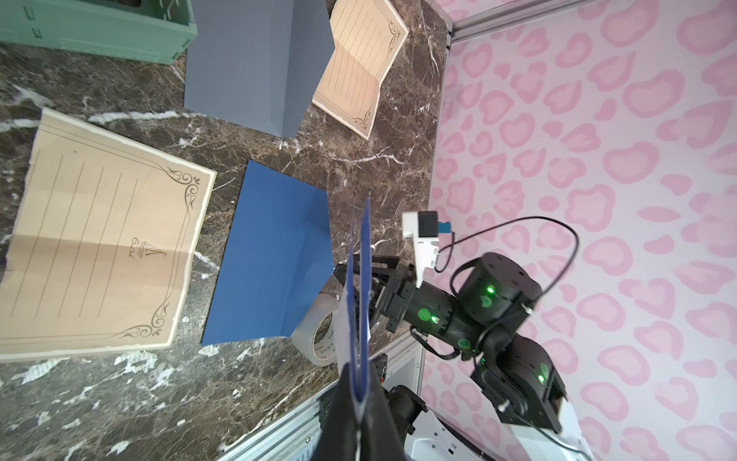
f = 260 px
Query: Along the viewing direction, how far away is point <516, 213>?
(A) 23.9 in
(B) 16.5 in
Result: A
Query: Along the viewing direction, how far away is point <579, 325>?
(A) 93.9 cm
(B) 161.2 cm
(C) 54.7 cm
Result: C
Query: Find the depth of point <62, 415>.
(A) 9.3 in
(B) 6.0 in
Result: A
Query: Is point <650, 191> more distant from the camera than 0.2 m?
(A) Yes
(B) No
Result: A
